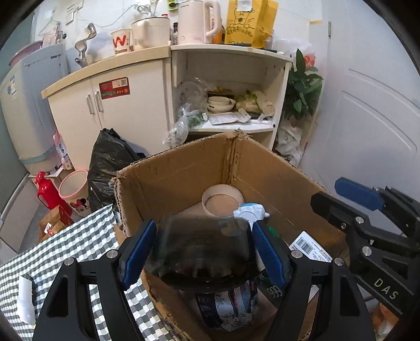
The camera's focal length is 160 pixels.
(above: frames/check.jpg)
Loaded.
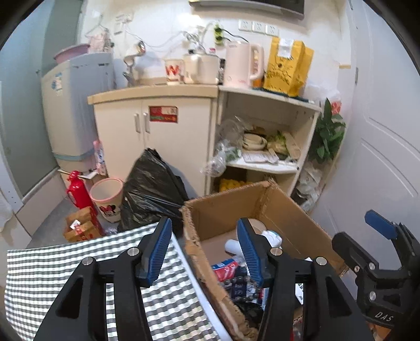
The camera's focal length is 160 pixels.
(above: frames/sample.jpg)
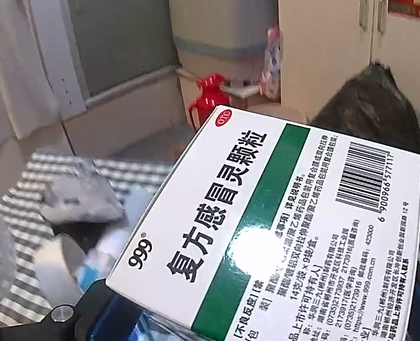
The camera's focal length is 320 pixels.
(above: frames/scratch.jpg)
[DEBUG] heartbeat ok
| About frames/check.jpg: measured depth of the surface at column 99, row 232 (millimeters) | 231 |
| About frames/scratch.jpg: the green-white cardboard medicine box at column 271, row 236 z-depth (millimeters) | 84 |
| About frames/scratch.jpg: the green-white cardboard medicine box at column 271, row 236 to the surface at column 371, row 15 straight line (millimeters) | 830 |
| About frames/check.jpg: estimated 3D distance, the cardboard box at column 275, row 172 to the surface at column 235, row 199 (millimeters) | 126 |
